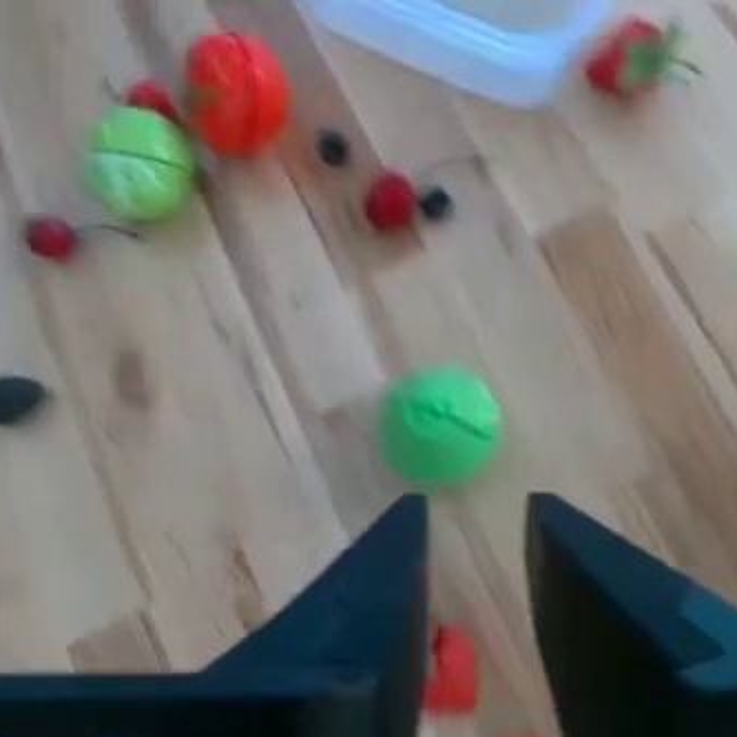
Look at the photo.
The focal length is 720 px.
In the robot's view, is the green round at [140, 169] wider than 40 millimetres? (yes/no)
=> Yes.
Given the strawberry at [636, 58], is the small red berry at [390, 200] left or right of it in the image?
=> left
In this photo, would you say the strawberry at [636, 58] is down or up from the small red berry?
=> up
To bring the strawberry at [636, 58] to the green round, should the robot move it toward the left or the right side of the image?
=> left
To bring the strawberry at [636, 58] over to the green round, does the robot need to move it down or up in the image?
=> down
